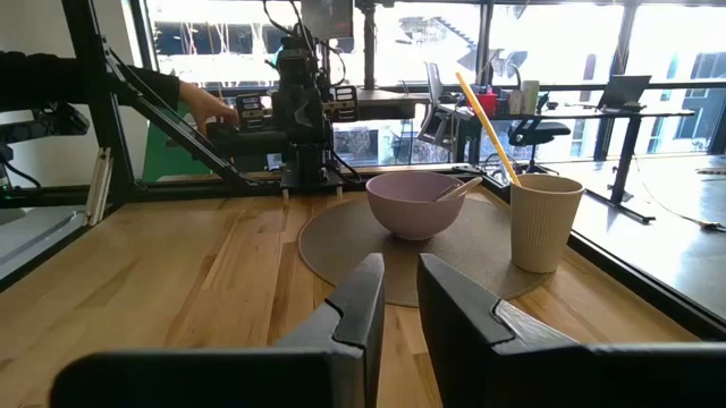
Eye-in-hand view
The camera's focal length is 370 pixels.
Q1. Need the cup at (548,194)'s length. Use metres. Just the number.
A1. 0.123

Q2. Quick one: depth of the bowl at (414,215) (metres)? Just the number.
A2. 0.487

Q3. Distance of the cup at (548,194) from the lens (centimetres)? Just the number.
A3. 41.4

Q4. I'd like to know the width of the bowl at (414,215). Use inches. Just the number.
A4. 5.0

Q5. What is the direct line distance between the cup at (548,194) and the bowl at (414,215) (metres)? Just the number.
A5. 0.162

